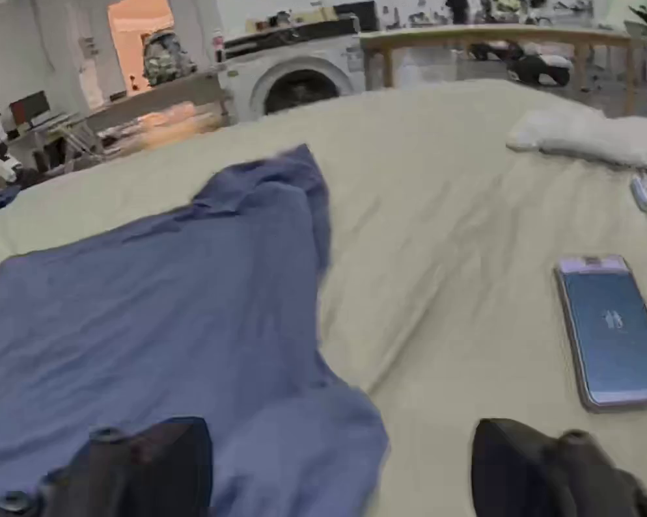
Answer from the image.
### Estimate the camera's range to the surface at (192, 311). Roughly is fine. Don't use digits.
thirty-six centimetres

### is the surface at (135, 78) nearer to camera compared to the surface at (627, 294)
(Y/N)
N

### Give me the range from the camera to the surface at (77, 149). Roughly is fine. Don't use digits.
four hundred thirty centimetres

### Work out how far the surface at (192, 311) is from the surface at (627, 294). Roughly is fine. Don't use digits.
forty centimetres

### How far away does the surface at (575, 234) sit from the point where this was shot? Roughly is fine. Don't use digits.
thirty-two centimetres

### what depth is the surface at (181, 73) at
Roughly is fine. Don't use digits.
one hundred sixty-two centimetres

### How far from the camera would you say the surface at (23, 378) is? Roughly is fine. Don't use digits.
thirty centimetres

### If you measured straight from the surface at (575, 234) to the surface at (135, 78) with a ruler, what would you get? Roughly is fine. Don't use digits.
seven hundred thirty centimetres

